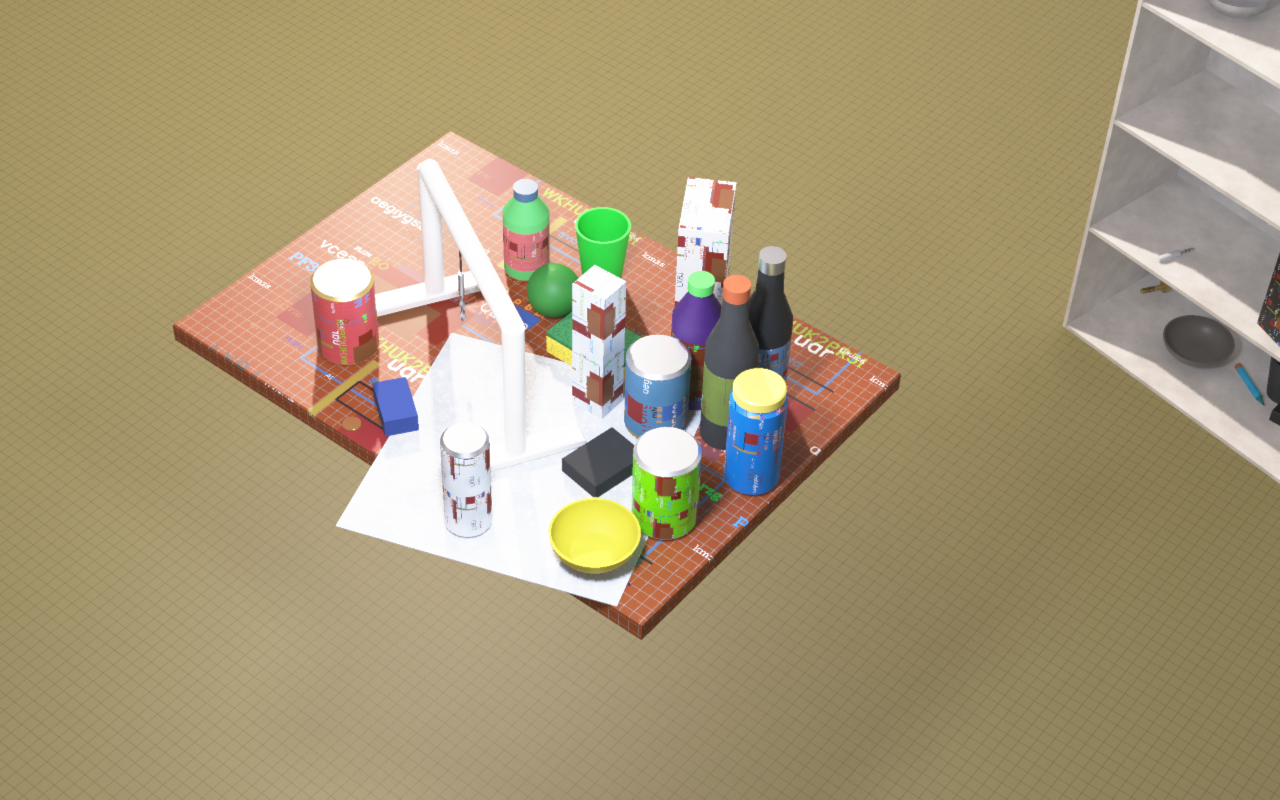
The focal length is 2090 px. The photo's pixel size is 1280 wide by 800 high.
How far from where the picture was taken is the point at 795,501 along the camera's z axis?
11.573ft

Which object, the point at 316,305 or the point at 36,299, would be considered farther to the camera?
the point at 36,299

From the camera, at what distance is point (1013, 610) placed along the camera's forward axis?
337.3cm

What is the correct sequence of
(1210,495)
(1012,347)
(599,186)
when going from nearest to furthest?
(1210,495)
(1012,347)
(599,186)

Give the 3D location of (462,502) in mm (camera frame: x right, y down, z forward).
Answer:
(-192, 111, 2259)

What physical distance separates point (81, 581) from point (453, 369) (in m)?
1.151

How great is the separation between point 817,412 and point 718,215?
0.259m

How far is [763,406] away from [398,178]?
725 millimetres

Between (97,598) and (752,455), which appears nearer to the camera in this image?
(752,455)

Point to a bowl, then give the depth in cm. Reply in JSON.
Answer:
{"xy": [594, 534], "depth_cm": 230.7}

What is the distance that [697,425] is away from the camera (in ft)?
7.991

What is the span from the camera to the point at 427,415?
243.5 cm

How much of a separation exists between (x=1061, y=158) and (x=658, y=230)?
2.789 feet

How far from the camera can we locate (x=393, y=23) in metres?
4.471

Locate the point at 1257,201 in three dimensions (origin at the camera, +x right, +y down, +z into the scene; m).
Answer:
(0.995, -0.320, 3.368)

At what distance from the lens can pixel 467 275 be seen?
259.1 cm

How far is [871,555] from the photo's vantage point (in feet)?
11.309

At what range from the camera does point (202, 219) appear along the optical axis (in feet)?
13.124
